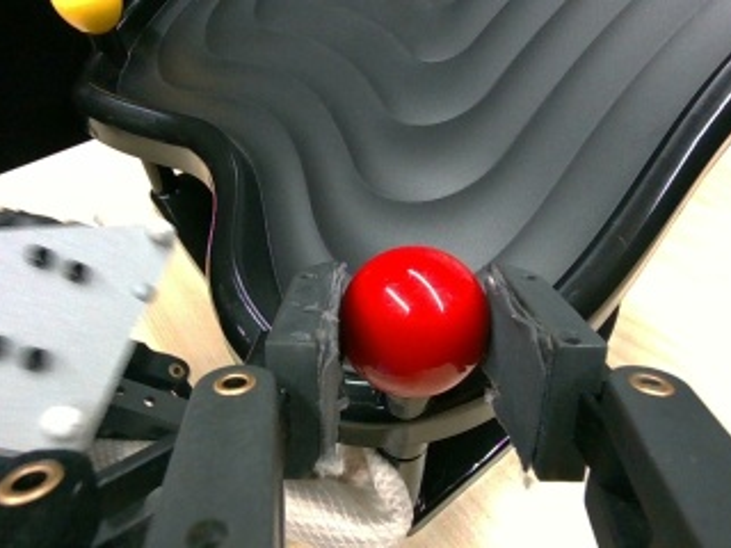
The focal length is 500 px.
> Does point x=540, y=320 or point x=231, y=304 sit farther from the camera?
Point x=231, y=304.
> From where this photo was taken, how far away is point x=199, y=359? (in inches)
10.3 inches.
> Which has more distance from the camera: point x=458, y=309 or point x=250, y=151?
Point x=250, y=151.
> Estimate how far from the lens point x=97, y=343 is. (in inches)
3.7 inches.
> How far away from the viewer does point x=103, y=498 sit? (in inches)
2.4 inches.
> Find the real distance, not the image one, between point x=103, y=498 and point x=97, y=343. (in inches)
1.6 inches.
